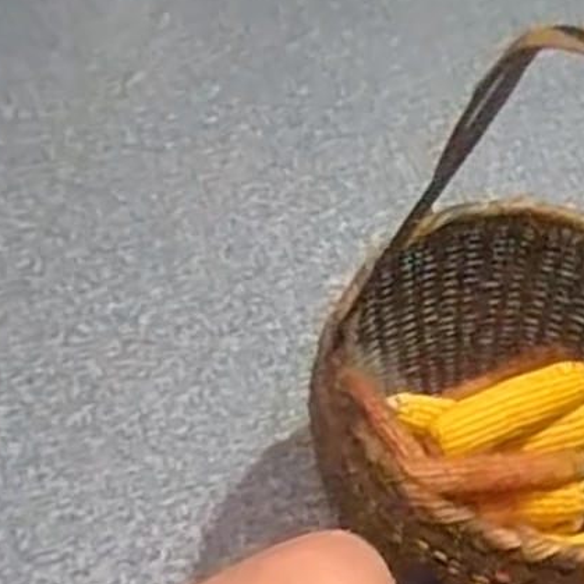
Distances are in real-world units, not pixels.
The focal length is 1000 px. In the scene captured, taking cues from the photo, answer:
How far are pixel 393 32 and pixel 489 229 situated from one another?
2.792ft

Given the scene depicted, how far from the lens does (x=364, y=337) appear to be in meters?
1.069

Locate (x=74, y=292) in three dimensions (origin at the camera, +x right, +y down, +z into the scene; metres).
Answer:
(-0.279, -0.001, 1.334)

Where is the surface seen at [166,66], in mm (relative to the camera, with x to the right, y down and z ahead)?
(-203, -370, 1655)

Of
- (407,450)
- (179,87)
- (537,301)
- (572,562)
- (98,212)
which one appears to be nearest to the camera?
(572,562)

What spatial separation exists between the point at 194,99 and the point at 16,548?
2.487 ft

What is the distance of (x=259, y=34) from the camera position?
171.4 centimetres

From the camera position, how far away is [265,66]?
1.653 meters

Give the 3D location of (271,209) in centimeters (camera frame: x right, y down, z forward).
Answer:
(-2.8, -11.6, 141.1)

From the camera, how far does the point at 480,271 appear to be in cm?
101.4

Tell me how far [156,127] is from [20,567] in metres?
0.713

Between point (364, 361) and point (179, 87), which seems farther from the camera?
point (179, 87)

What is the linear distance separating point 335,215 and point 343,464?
2.034 feet

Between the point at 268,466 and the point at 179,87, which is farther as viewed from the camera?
the point at 179,87

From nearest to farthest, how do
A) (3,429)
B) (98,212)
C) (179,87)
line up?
(3,429), (98,212), (179,87)

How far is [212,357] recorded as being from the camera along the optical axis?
124.5 centimetres

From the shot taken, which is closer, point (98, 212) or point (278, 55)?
point (98, 212)

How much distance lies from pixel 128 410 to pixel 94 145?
0.497 m

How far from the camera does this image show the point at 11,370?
1.247 meters

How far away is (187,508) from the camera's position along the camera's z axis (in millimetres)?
1105

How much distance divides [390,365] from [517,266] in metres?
0.186

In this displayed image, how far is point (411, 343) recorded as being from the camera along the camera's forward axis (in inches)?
42.53

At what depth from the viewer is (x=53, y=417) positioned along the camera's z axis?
120.1 centimetres
